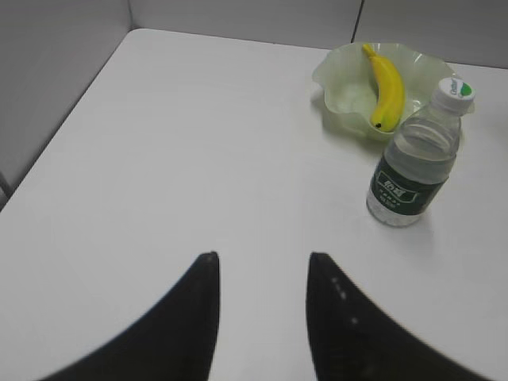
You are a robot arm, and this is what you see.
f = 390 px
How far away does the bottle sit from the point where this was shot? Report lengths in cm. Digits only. 36.9
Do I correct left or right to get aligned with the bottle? right
